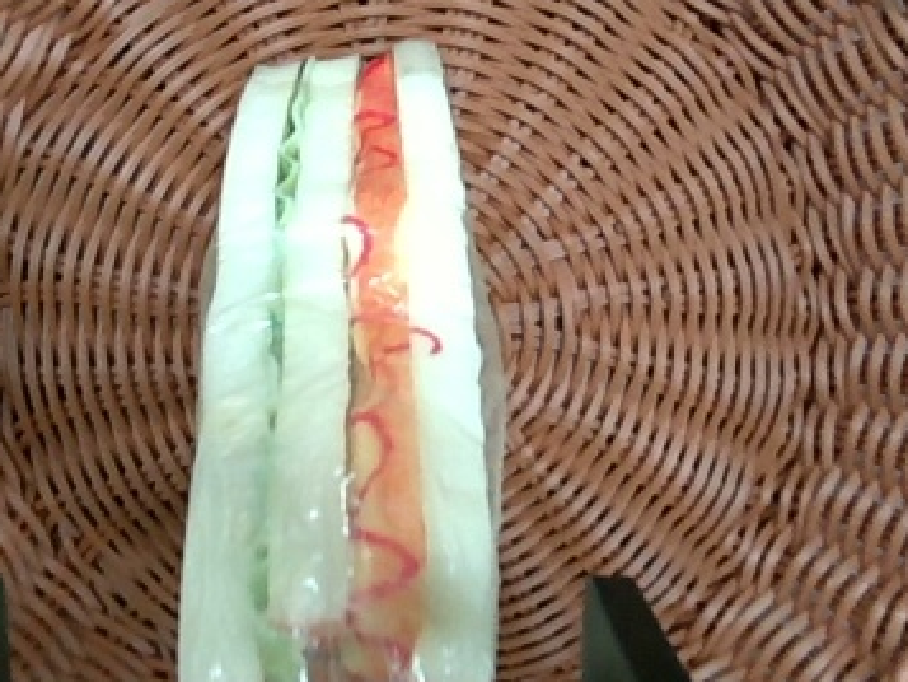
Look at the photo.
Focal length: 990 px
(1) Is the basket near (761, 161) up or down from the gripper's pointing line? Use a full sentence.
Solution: For pointing at the basket near (761, 161), the required vertical shift in the end effector's frame is up.
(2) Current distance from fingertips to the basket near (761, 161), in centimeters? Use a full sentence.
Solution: The gap from the gripper tips to the basket near (761, 161) is around 16.9 centimeters.
